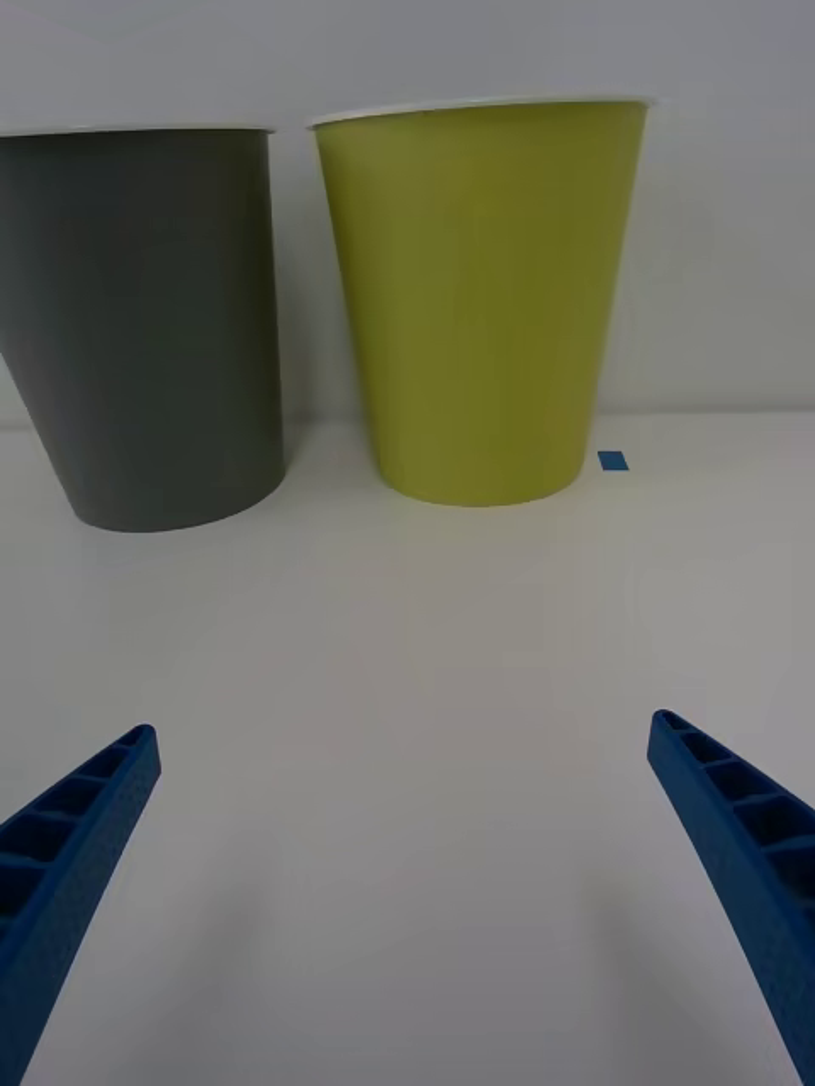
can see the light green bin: 1
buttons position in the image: Not in the image
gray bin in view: 1
